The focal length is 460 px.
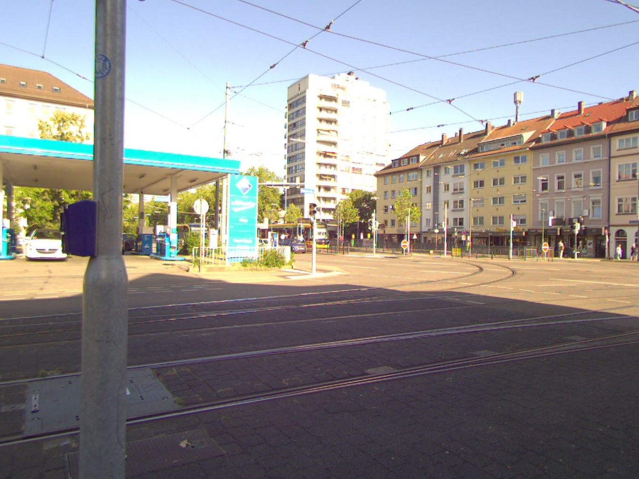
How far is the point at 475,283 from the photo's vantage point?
13986mm

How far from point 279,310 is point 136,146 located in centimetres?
1629

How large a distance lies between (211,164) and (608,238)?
5183cm

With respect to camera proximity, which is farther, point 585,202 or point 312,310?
point 585,202

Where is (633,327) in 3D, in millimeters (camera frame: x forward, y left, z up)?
(7366, -4935, -1334)

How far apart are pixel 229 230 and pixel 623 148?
5354cm

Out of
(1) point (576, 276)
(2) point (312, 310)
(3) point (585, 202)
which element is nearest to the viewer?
(2) point (312, 310)

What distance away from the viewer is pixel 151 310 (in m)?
7.96

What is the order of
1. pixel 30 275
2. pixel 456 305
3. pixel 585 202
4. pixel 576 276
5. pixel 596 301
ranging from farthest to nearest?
pixel 585 202, pixel 576 276, pixel 30 275, pixel 596 301, pixel 456 305

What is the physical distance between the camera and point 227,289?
11.5 m

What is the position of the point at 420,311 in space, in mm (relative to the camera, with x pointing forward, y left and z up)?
(8335, -1809, -1256)

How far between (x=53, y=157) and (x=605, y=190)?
192ft

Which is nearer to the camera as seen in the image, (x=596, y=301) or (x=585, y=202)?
(x=596, y=301)

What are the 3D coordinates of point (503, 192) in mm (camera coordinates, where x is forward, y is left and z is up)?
(67841, -27005, 6714)

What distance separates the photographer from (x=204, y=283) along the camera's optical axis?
13441 millimetres

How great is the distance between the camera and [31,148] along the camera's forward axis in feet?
62.4

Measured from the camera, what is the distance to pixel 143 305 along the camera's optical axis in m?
8.47

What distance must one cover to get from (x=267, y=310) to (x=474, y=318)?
11.8 ft

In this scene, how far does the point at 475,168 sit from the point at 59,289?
68742 mm

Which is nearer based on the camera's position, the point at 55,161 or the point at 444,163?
the point at 55,161

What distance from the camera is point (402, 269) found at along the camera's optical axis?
2014cm

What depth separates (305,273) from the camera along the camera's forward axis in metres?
17.7

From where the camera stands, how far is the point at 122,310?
26.1 feet
